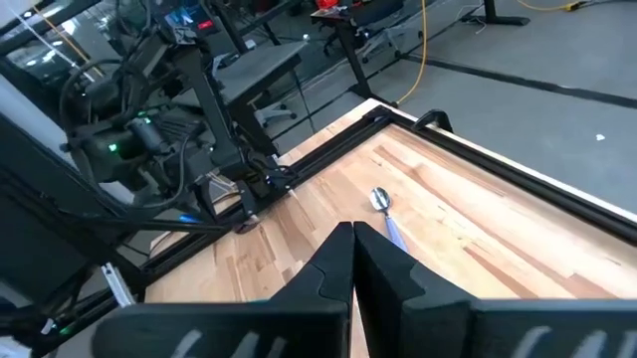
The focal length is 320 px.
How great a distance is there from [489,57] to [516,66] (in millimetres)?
339

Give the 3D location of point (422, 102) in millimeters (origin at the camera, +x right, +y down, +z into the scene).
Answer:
(805, -637, 2669)

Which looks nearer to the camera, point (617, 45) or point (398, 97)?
point (617, 45)

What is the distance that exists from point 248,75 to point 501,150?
1471 mm

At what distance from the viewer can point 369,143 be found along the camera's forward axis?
81.1 centimetres

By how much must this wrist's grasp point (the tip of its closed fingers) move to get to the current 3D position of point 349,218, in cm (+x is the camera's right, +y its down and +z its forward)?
(3.9, 5.7, 53.2)

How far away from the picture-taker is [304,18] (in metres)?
4.695

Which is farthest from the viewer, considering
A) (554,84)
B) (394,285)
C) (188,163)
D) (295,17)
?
(295,17)

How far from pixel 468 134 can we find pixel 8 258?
3401 mm

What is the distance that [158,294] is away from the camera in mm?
731

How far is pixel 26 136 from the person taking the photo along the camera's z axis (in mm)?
2587

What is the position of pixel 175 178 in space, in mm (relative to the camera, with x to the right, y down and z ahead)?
(-233, -2, 506)

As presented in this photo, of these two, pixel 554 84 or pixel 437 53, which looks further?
pixel 437 53

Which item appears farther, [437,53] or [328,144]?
[437,53]

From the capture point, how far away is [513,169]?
1.755 ft

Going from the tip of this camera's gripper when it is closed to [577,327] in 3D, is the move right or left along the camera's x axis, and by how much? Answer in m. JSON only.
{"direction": "right", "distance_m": 0.017}

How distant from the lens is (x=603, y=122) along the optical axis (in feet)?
5.614

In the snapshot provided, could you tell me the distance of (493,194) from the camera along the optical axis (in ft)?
1.743

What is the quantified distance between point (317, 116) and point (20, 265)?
2716 millimetres

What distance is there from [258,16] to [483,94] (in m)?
2.828

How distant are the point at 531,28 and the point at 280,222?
10.394 feet

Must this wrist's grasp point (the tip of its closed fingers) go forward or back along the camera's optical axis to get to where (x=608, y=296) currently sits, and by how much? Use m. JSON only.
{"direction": "forward", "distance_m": 0.253}

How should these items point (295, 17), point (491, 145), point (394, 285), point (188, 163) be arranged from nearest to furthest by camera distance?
point (394, 285) < point (188, 163) < point (491, 145) < point (295, 17)

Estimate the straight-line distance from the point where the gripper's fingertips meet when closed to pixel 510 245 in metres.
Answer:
0.434

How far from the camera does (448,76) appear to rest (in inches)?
110.47

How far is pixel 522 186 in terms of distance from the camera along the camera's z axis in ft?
1.686

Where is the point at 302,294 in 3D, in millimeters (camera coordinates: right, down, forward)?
(-4, 21, 61)
